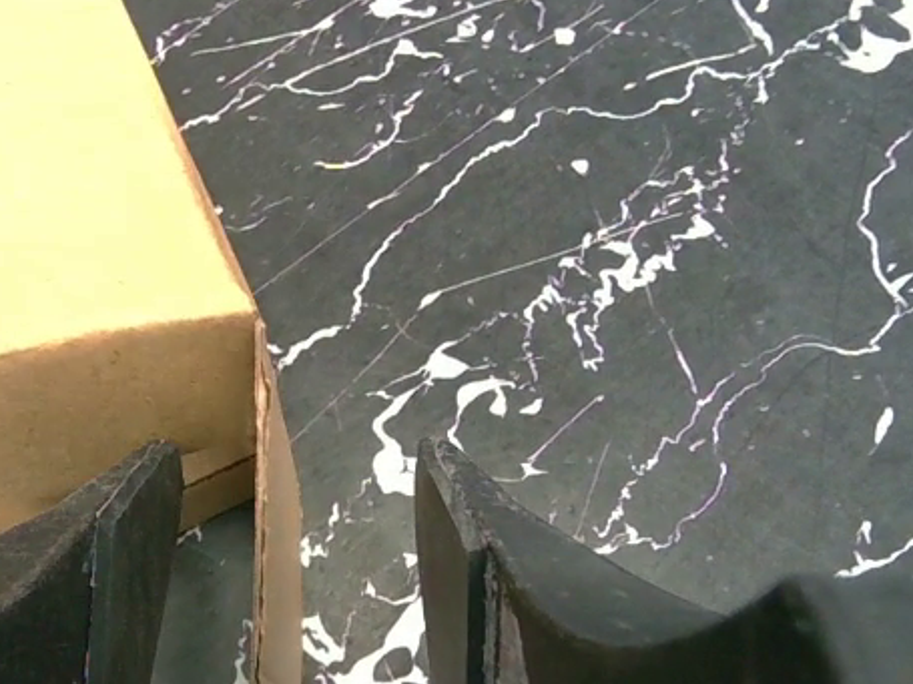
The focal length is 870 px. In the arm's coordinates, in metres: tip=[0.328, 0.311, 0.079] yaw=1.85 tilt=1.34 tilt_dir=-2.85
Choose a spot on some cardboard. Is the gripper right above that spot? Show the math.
Cardboard: pixel (55, 257)
Going straight down, the gripper lands at: (315, 550)
Offset right in the picture ≈ -0.034 m
Offset up in the picture ≈ 0.023 m
Picture right, in the arm's axes = (cos(yaw), sin(yaw)) = (cos(1.85), sin(1.85)) = (-0.276, 0.961)
Picture up, in the arm's axes = (-sin(yaw), cos(yaw)) = (-0.961, -0.276)
Move = offset right × picture right + offset up × picture up = -0.034 × (-0.276, 0.961) + 0.023 × (-0.961, -0.276) = (-0.013, -0.039) m
Goal = tip + move = (0.328, 0.311) + (-0.013, -0.039) = (0.315, 0.272) m
Length of the move = √((-0.013)² + (-0.039)²) = 0.041 m
Lined up (within 0.02 m)? 0.041 ≥ 0.02, so no
